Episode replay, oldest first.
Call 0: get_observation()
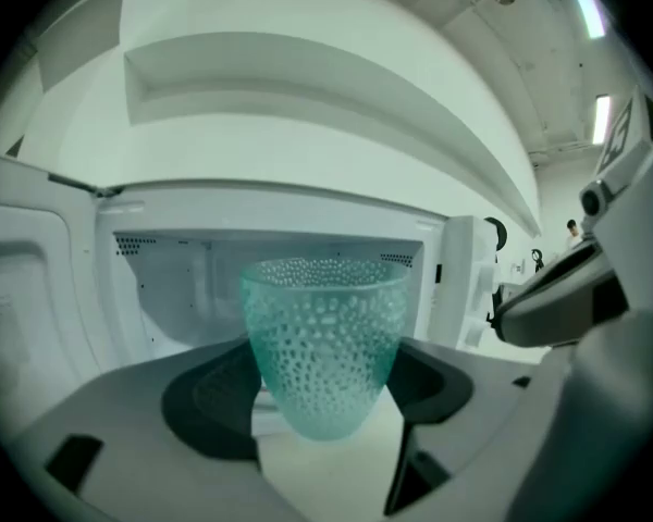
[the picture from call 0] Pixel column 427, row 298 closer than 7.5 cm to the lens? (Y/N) N
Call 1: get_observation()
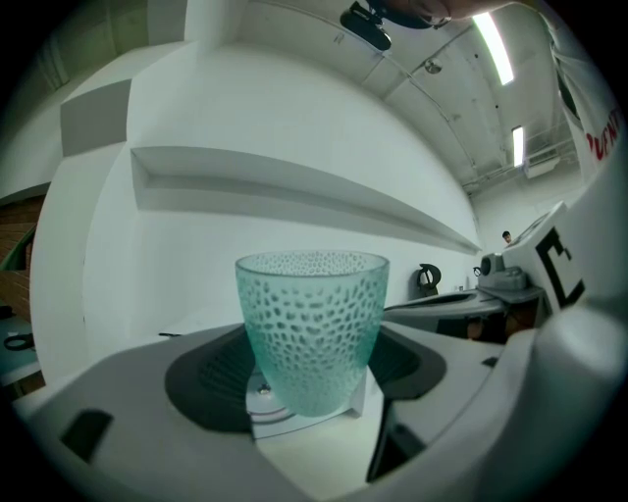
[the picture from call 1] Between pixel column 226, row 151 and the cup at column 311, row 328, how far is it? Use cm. Around 53.1 cm
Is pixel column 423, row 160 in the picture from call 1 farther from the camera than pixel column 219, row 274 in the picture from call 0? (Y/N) Y
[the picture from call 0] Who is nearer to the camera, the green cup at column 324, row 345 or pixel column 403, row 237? The green cup at column 324, row 345
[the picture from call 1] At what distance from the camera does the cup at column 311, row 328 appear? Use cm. Around 4.5 cm
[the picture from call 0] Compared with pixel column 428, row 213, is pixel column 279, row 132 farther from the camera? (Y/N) Y
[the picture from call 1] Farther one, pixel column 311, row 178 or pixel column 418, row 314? Pixel column 311, row 178
